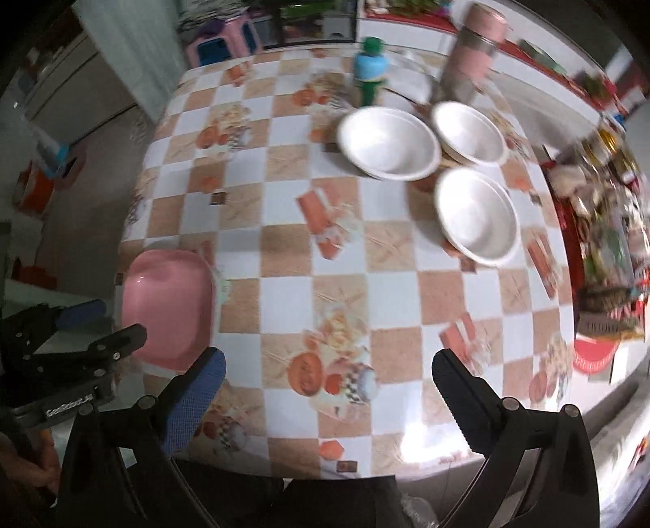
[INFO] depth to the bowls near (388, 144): 31cm.
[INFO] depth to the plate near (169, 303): 27cm.
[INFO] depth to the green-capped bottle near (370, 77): 26cm.
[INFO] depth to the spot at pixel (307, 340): 27cm.
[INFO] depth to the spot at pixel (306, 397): 26cm.
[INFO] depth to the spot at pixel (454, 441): 24cm.
